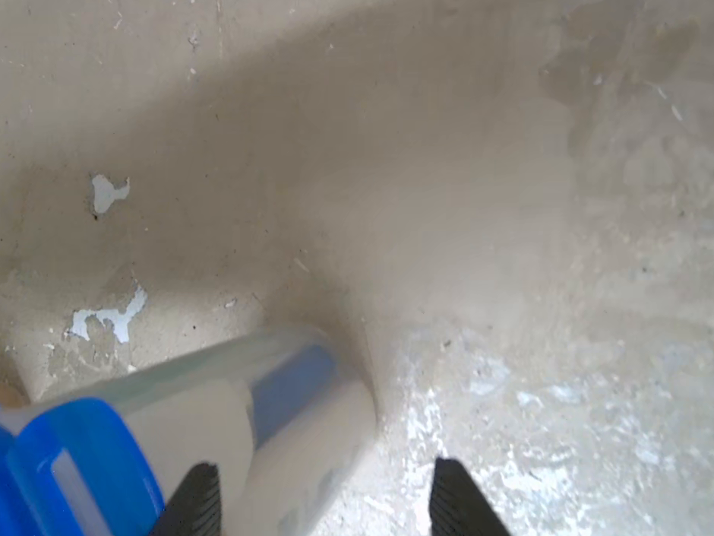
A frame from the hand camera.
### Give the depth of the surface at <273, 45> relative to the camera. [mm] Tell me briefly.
The camera is separated from the surface at <273, 45> by 230 millimetres.

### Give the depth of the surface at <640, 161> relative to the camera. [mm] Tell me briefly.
The camera is separated from the surface at <640, 161> by 180 millimetres.

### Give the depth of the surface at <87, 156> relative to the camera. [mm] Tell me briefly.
The camera is separated from the surface at <87, 156> by 283 millimetres.

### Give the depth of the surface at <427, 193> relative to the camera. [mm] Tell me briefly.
The camera is separated from the surface at <427, 193> by 209 millimetres.

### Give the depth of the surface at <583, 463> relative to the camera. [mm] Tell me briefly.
The camera is separated from the surface at <583, 463> by 198 millimetres.

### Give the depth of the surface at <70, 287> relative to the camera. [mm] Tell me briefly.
The camera is separated from the surface at <70, 287> by 297 millimetres.

